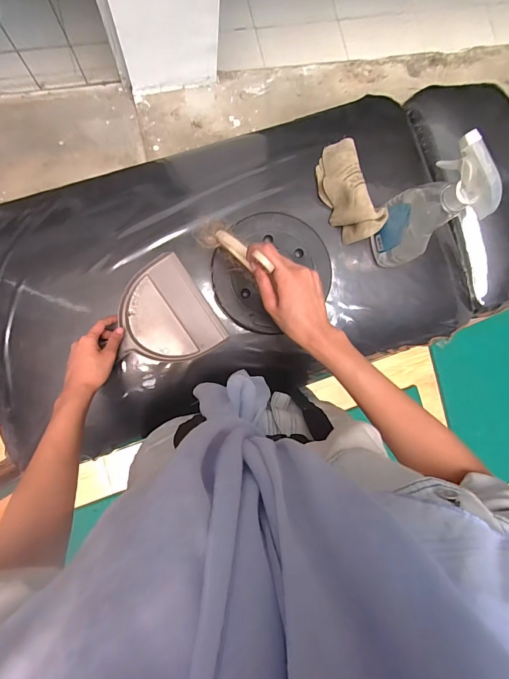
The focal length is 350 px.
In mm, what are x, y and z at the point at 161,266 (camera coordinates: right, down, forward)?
(-146, -114, 551)

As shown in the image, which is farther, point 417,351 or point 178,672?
point 417,351

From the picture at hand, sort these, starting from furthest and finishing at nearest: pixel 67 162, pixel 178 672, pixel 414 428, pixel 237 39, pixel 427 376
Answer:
pixel 237 39 > pixel 427 376 > pixel 67 162 > pixel 414 428 > pixel 178 672

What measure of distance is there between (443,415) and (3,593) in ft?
4.669

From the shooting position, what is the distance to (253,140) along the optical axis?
0.626 meters

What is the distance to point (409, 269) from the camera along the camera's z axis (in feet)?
1.928

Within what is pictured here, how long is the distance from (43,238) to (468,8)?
212.2 cm

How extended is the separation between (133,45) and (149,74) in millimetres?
82

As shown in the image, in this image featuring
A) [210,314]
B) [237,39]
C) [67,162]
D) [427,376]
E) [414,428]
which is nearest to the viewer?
[414,428]

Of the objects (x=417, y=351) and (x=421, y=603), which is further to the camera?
(x=417, y=351)

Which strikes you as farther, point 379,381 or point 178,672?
point 379,381

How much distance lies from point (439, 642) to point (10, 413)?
63.2cm

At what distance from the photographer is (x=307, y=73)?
49.09 inches

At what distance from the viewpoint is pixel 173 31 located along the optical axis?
3.377 ft

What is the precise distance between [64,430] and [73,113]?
120.9 cm

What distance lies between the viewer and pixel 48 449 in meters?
0.367

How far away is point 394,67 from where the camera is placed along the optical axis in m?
1.287

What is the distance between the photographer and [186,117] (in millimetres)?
1168

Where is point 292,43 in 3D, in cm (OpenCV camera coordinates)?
(16.4, -127.9, 152.6)

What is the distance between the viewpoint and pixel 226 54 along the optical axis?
4.877 feet

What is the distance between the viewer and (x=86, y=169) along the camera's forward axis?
3.804ft

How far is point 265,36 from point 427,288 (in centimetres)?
151.3

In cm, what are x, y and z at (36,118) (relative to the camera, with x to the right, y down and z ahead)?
(-71.1, -71.9, 114.8)
